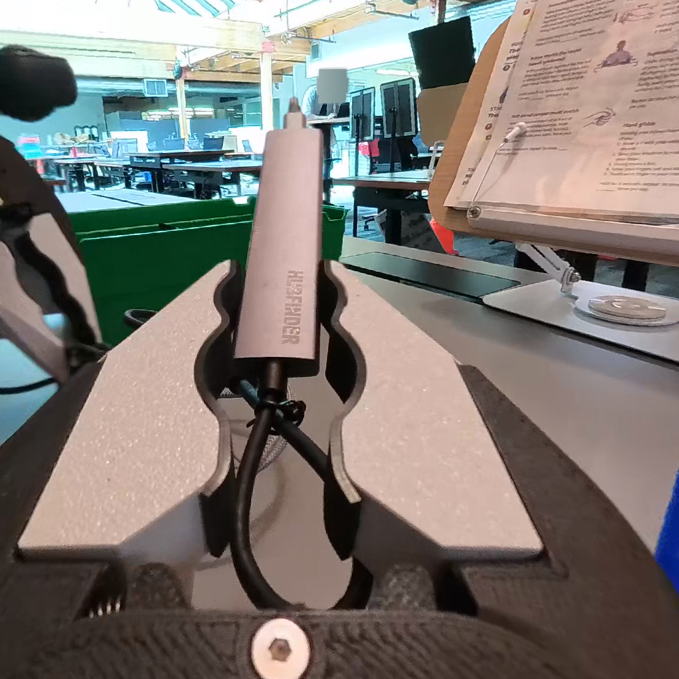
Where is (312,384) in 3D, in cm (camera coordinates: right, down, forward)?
(-2.3, 3.1, 36.9)

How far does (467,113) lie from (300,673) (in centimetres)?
54.8

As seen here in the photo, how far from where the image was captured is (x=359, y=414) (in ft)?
0.277

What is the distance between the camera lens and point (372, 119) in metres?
3.094

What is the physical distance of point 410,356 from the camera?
0.098 metres

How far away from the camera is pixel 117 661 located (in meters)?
0.049

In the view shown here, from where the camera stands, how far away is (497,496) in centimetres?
7.4

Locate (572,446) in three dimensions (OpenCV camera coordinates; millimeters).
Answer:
(131, 59, 308)

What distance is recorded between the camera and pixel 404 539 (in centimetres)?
6.9

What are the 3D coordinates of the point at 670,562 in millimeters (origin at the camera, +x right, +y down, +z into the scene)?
(74, 50, 127)

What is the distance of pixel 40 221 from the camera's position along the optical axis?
289 mm

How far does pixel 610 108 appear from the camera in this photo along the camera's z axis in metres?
0.421

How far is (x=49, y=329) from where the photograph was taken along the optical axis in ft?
0.897
